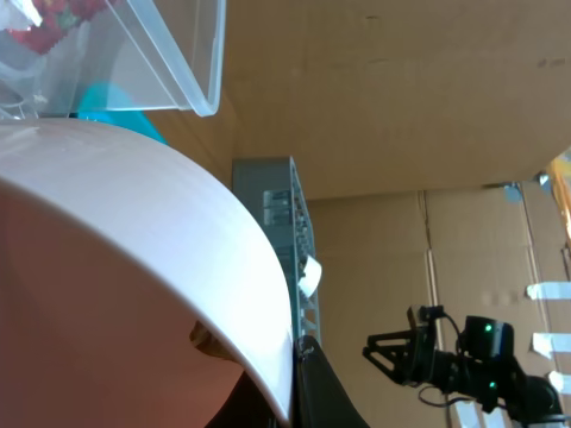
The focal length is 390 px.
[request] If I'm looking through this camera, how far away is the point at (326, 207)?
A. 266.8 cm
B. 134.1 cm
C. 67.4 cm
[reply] B. 134.1 cm
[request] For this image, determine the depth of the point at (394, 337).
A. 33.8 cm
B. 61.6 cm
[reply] B. 61.6 cm
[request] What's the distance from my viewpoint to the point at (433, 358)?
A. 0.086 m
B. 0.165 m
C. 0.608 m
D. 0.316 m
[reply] C. 0.608 m
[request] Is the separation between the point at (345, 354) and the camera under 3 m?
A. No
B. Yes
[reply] B. Yes
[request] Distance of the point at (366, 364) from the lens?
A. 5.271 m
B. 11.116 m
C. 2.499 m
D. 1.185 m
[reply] D. 1.185 m
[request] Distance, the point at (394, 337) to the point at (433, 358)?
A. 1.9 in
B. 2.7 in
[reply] B. 2.7 in
